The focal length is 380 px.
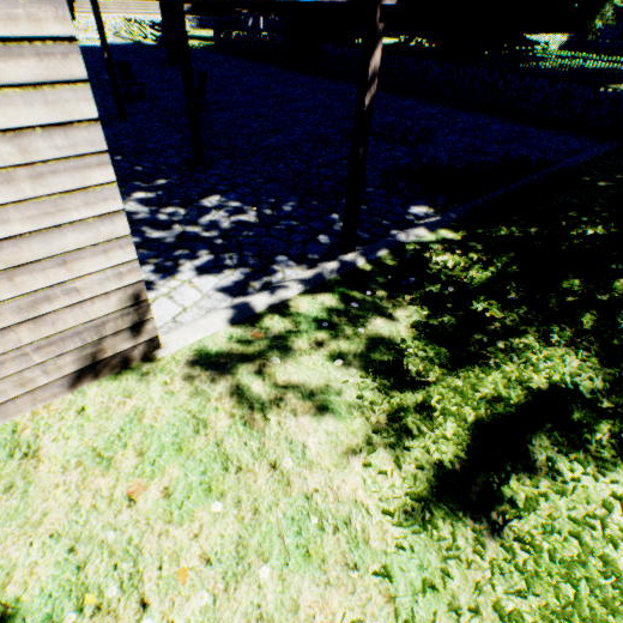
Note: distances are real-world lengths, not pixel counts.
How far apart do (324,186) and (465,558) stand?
6.93 metres

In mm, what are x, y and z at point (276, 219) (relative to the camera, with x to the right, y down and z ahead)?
(-625, -1621, 6747)

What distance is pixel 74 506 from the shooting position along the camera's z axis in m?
2.90

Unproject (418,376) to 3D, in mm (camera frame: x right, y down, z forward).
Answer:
(1131, 686, 4059)

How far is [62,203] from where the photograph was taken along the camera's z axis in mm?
2828

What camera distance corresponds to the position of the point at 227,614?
96.4 inches

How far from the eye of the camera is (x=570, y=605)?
257cm

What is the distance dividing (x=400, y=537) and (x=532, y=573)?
0.89 metres

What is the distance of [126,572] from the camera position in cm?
260

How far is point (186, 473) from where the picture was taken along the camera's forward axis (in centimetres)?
314

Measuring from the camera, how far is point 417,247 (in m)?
6.22

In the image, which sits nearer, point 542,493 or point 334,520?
point 334,520

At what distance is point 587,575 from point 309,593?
6.33 ft

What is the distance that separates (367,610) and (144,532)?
164cm

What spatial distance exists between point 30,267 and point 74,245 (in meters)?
0.35

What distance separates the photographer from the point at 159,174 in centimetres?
815

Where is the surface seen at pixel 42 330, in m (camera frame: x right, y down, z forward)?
(-2.26, 0.15, 3.21)

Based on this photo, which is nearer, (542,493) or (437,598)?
(437,598)

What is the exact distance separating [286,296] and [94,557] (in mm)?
3260

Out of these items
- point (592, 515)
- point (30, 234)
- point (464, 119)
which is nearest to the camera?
point (30, 234)

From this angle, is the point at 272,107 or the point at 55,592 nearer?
the point at 55,592

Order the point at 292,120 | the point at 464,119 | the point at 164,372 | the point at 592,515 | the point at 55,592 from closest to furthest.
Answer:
the point at 55,592 → the point at 592,515 → the point at 164,372 → the point at 292,120 → the point at 464,119

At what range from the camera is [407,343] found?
446 centimetres
